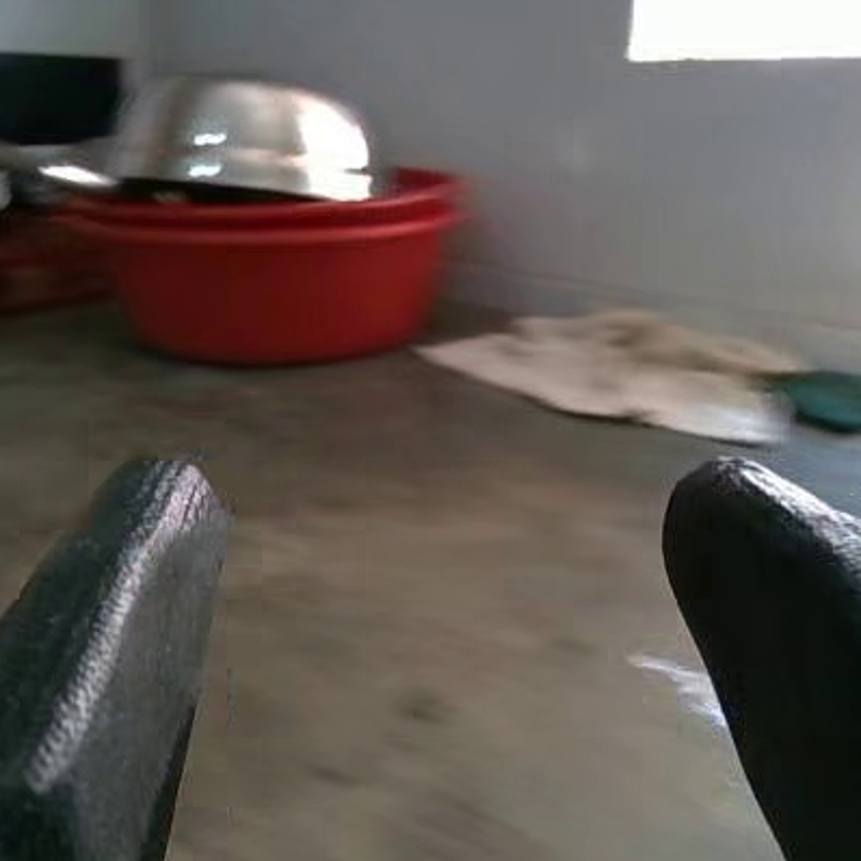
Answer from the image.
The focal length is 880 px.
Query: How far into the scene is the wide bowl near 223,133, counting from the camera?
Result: 56.6cm.
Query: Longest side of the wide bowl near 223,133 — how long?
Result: 17.1cm.
